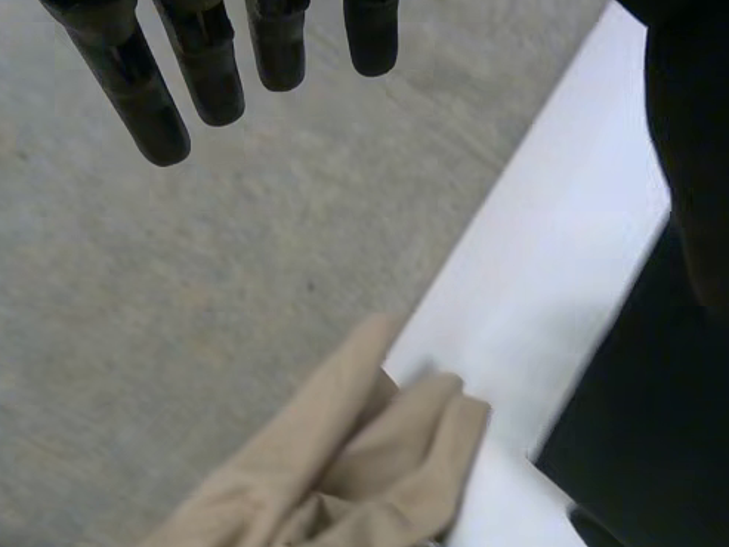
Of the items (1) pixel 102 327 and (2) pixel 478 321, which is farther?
(1) pixel 102 327

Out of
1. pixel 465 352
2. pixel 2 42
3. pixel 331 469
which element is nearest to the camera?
pixel 331 469

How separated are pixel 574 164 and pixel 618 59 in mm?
116

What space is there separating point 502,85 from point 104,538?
586mm

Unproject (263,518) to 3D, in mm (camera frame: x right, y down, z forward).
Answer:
(-49, 120, 284)

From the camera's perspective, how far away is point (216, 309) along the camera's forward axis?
552 mm

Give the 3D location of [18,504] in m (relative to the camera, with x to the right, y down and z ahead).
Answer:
(-0.317, 0.212, 0.535)

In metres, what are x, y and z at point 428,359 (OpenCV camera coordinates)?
(0.052, 0.070, 0.465)

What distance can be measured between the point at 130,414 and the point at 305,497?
0.314 m

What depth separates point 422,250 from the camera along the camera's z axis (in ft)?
1.902

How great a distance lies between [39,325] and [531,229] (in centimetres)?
43.4

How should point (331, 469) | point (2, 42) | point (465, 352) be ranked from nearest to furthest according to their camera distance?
point (331, 469)
point (465, 352)
point (2, 42)

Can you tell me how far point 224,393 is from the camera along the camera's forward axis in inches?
21.98

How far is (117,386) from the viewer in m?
0.542

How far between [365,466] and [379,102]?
1.199 feet

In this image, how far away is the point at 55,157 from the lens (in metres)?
0.521

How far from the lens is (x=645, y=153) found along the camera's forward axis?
330 mm

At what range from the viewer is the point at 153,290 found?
1.777ft

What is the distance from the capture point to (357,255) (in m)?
0.570

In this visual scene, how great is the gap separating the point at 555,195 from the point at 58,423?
1.563 ft

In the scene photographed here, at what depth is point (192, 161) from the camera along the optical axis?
54.0 cm

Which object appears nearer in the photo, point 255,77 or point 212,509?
point 212,509

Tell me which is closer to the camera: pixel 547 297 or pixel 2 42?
pixel 547 297
